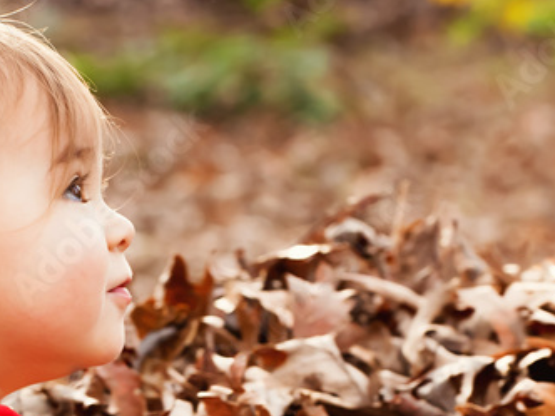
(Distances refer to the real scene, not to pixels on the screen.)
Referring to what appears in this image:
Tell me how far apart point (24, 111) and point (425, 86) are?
9610mm

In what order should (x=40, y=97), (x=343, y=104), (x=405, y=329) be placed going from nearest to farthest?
(x=40, y=97), (x=405, y=329), (x=343, y=104)

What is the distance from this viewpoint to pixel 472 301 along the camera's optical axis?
245 centimetres

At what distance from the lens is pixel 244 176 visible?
7.98 meters

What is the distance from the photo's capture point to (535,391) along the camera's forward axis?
2.12 m

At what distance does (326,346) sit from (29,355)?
1.84 ft

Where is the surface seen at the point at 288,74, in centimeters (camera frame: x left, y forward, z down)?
(-8, 957, -93)

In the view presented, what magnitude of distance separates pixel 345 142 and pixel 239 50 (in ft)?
4.29

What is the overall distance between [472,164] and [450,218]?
5.91 meters

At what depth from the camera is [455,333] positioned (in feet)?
8.03

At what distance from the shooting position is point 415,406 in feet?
7.19

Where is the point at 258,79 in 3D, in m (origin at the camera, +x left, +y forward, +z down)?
(0.13, 9.64, -0.90)

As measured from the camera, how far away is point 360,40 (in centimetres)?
1322

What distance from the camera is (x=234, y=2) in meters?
14.5

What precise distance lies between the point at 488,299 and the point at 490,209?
5.31 metres

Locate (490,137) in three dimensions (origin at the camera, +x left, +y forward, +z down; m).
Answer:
(-1.51, 9.61, -0.50)

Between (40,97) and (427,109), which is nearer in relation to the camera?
(40,97)

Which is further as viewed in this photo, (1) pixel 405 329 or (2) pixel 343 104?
(2) pixel 343 104

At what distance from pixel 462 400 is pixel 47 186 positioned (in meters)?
0.76

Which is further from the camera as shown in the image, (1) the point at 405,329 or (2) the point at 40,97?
(1) the point at 405,329

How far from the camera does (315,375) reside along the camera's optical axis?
2269mm

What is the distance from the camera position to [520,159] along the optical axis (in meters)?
8.97

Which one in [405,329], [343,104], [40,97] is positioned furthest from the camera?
[343,104]
